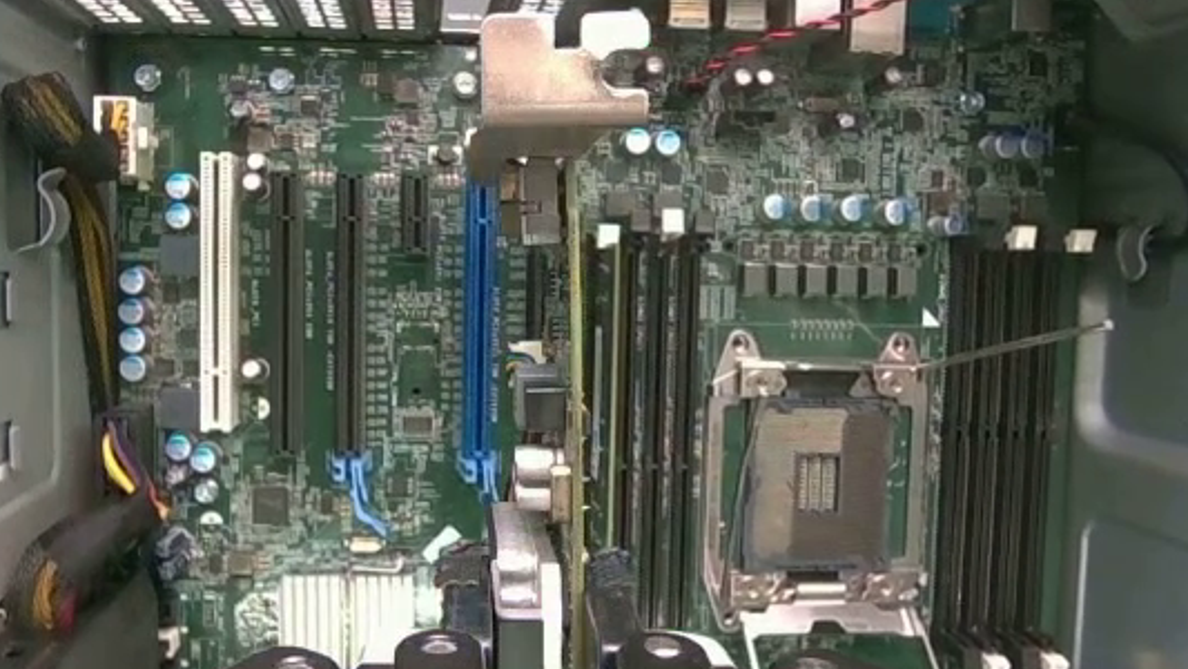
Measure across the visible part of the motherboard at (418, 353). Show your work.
Physical size ≈ 27.4 cm
Endpoints: (120, 363), (951, 336)
Size in pixels = sqrt((951 - 120)^2 + (363 - 336)^2) = 831 px
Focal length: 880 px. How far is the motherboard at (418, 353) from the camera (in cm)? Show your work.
Depth = focal length * physical size / size in pixels = 880 * 27.4 / 831 = 29.0 cm
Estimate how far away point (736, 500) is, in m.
0.267
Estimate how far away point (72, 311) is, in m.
0.264
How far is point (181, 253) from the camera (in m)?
0.274
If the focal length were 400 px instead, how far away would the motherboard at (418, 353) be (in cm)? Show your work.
Depth = focal length * physical size / size in pixels = 400 * 27.4 / 831 = 13.2 cm
